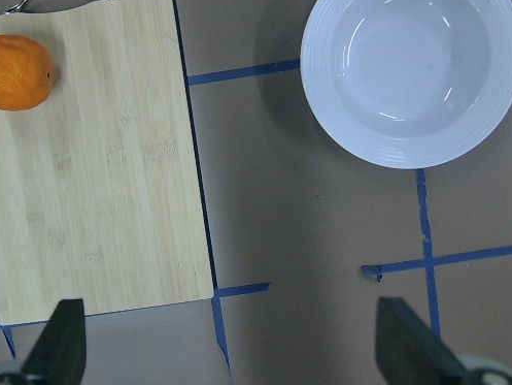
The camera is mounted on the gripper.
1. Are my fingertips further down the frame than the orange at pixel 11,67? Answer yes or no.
Yes.
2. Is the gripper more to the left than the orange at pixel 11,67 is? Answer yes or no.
No
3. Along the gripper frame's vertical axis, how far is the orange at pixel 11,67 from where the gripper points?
Go 93 millimeters up.
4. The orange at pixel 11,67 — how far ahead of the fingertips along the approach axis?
Roughly 292 millimeters ahead of the tips.
